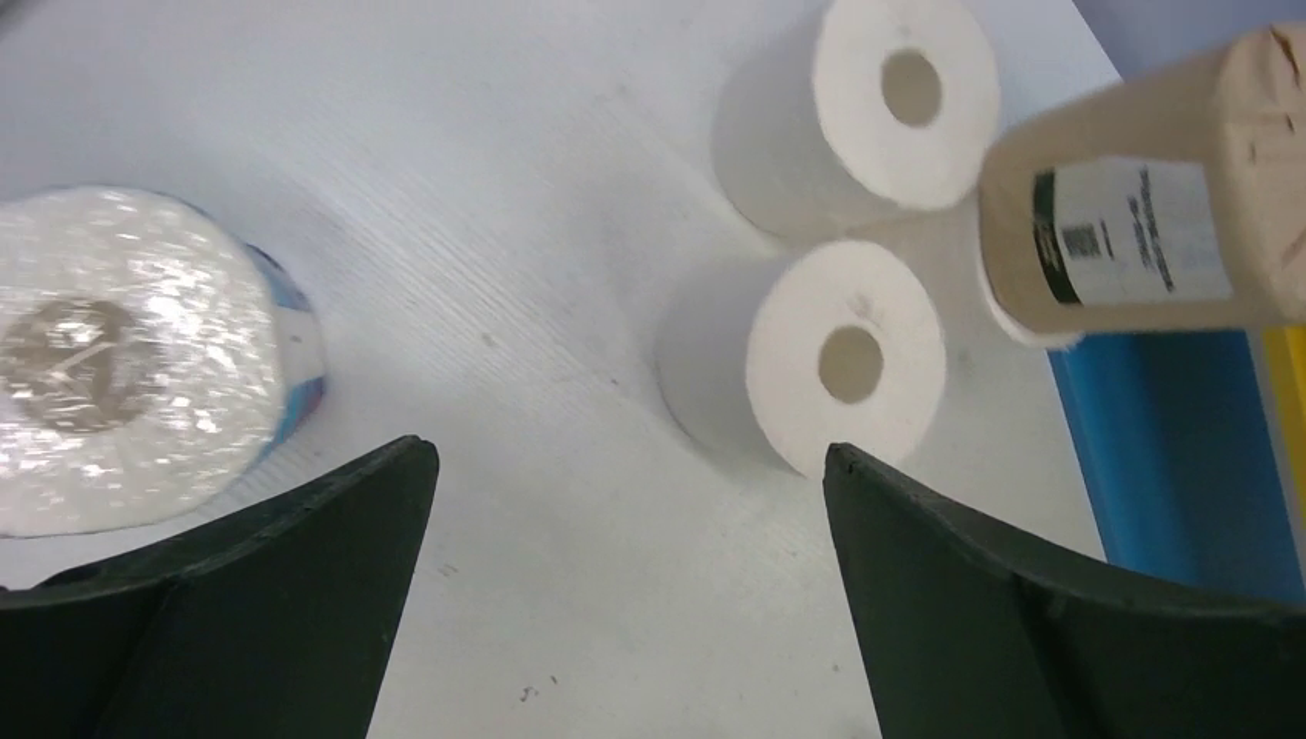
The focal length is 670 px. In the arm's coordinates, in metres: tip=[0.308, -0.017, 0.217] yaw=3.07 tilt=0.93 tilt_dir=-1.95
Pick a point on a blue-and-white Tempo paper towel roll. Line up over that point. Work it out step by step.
Blue-and-white Tempo paper towel roll: pixel (165, 365)
Where the gripper would land: (484, 402)
Error right in the image ≈ -0.113 m
Error up in the image ≈ 0.019 m
Image right, in the arm's axes = (cos(yaw), sin(yaw)) = (cos(3.07), sin(3.07)) = (-0.997, 0.072)
Image up, in the arm's axes = (-sin(yaw), cos(yaw)) = (-0.072, -0.997)
Move = error right × image right + error up × image up = -0.113 × (-0.997, 0.072) + 0.019 × (-0.072, -0.997) = (0.111, -0.027) m
Goal = tip + move = (0.308, -0.017) + (0.111, -0.027) = (0.419, -0.044) m
Length of the move = √(0.111² + (-0.027)²) = 0.114 m
Lined up before the move (within 0.02 m)? 0.114 ≥ 0.02, so no
